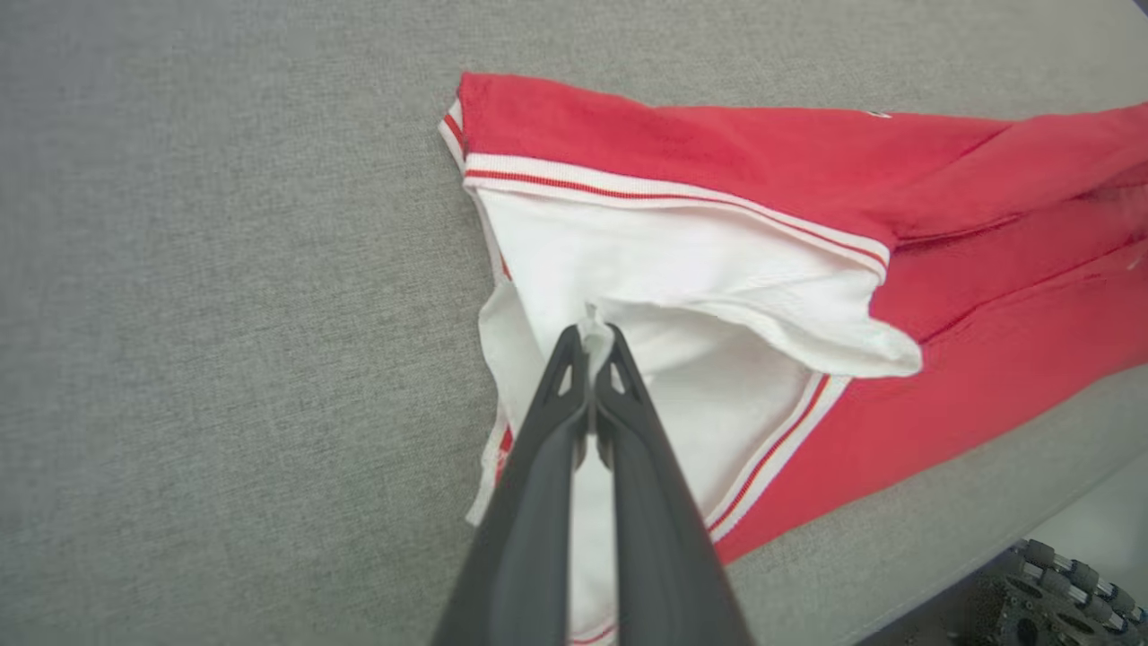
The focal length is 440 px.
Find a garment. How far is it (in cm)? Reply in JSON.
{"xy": [863, 272], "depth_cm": 16.4}
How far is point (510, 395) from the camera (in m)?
0.151
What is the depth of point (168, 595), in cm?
13.0
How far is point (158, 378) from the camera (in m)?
0.145
